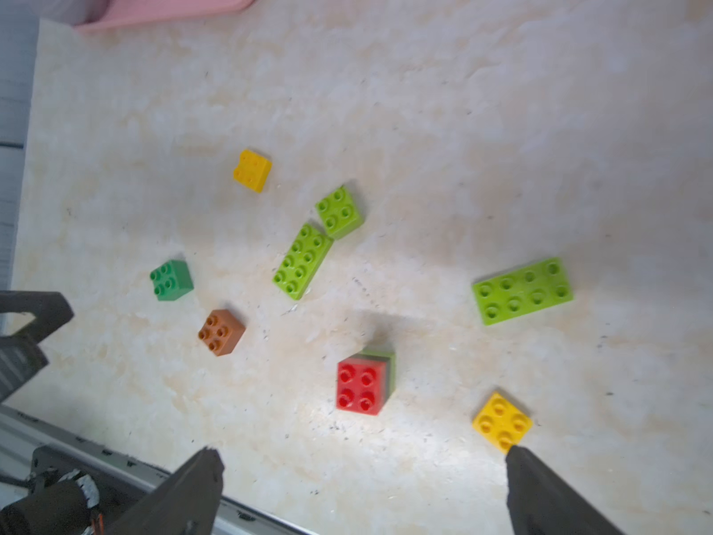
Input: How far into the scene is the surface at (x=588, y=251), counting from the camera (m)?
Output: 0.217 metres.
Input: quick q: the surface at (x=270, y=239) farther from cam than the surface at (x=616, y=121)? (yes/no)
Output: Yes.
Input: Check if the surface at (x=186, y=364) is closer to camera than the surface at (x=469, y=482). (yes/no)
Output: No.
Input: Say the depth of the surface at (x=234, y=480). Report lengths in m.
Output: 0.299 metres.
